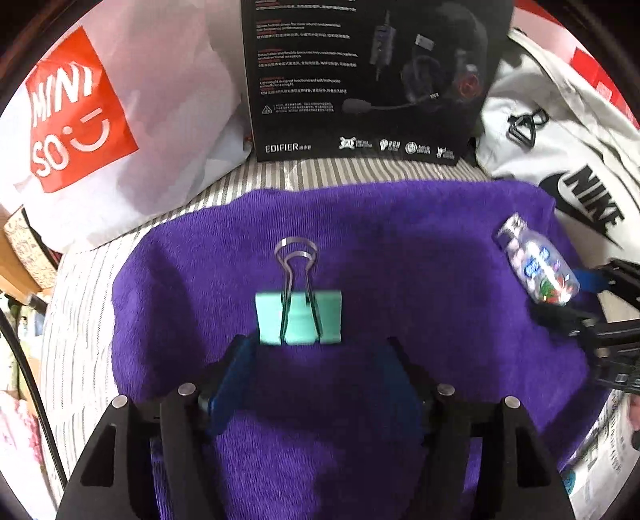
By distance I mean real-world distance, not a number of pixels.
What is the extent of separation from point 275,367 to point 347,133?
18.7 centimetres

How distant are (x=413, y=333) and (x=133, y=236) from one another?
22.0cm

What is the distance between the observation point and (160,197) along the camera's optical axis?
14.5 cm

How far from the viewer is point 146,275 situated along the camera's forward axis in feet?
0.349

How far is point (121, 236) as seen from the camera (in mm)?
162

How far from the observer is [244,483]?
8.6cm

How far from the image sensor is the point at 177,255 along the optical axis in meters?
0.122

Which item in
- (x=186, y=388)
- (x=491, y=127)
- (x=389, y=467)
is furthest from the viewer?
(x=491, y=127)

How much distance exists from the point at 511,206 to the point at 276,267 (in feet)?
0.664

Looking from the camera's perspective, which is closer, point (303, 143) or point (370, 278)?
point (370, 278)

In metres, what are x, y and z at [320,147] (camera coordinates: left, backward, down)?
(-0.004, -0.193, -0.114)

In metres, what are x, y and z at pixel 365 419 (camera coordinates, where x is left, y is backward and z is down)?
(-0.025, -0.105, 0.070)

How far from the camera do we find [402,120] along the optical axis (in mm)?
171

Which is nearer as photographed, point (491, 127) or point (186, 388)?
point (186, 388)

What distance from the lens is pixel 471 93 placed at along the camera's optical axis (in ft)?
0.450

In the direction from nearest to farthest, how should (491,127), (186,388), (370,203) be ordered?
(186,388) → (370,203) → (491,127)

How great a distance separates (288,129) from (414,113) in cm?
10.9

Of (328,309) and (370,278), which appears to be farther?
(370,278)

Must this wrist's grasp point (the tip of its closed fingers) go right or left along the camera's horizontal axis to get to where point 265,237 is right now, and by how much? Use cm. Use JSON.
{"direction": "left", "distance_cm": 2.9}

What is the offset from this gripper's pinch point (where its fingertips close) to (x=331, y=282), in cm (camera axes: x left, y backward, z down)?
(-0.9, -0.9, -3.2)

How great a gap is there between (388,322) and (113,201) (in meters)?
0.191

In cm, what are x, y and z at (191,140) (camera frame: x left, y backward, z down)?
(8.4, -13.2, -9.3)

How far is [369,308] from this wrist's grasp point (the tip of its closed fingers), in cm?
3.5

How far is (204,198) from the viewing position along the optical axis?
18.0cm

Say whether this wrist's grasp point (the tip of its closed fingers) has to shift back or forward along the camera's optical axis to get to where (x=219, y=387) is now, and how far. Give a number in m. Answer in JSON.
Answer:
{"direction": "back", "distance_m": 0.059}

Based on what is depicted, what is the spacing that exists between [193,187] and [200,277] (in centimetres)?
8.6

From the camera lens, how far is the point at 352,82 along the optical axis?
139mm
